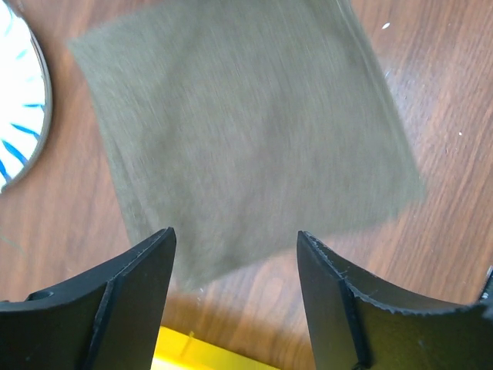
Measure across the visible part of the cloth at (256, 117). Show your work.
True span ≈ 25.7 cm
Edge pixels: (111, 169), (381, 73)
Span in the image = √((381 − 111)² + (169 − 73)²) = 287 px
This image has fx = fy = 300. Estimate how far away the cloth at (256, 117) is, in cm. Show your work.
Distance from the camera = focal length × true span ÷ span in the image = 300 × 25.7 ÷ 287 = 26.9 cm
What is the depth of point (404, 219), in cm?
26.5
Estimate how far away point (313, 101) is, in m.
0.260
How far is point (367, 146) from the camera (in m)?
0.261
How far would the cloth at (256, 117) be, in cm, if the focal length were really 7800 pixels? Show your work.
Distance from the camera = focal length × true span ÷ span in the image = 7800 × 25.7 ÷ 287 = 698.5 cm
